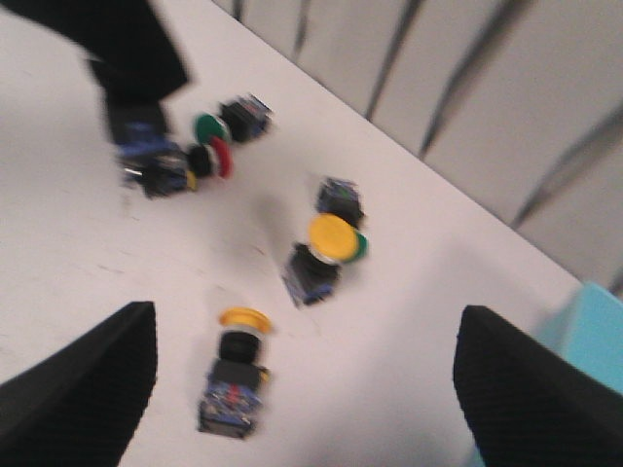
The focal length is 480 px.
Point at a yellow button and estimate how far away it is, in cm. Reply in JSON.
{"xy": [332, 233], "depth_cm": 35.4}
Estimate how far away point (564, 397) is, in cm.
7.6
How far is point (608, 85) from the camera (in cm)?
40.2
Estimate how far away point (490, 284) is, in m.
0.487
